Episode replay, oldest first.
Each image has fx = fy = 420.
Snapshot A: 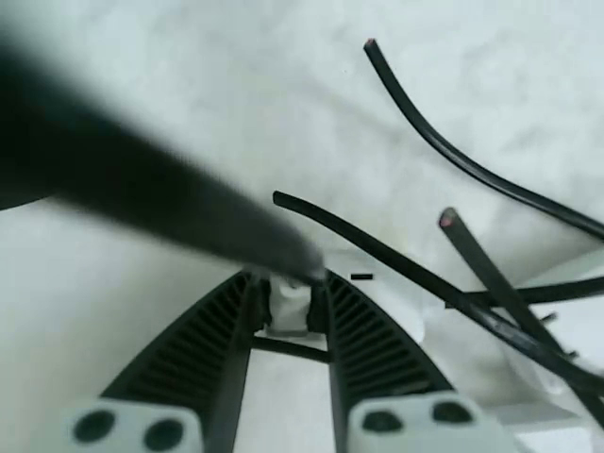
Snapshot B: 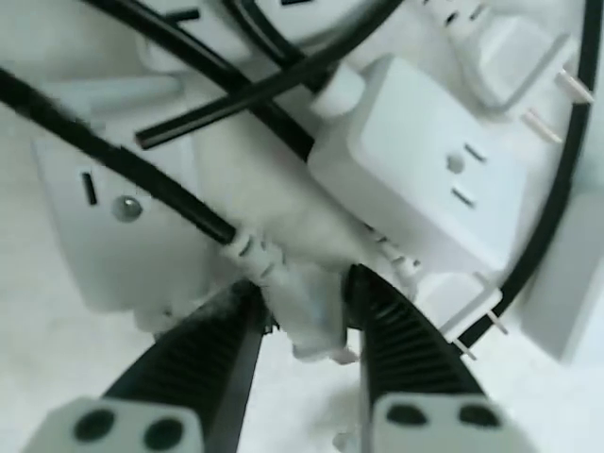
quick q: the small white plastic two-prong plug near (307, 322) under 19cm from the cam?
Yes

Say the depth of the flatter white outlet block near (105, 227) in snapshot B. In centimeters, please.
8.5cm

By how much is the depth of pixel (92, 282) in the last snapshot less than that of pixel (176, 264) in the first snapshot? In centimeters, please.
4.6cm

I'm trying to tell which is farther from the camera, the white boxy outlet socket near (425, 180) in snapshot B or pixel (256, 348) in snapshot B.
Pixel (256, 348) in snapshot B

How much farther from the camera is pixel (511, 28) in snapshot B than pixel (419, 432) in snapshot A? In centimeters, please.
2.7cm

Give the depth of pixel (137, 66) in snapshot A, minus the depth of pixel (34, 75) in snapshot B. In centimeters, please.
4.9cm

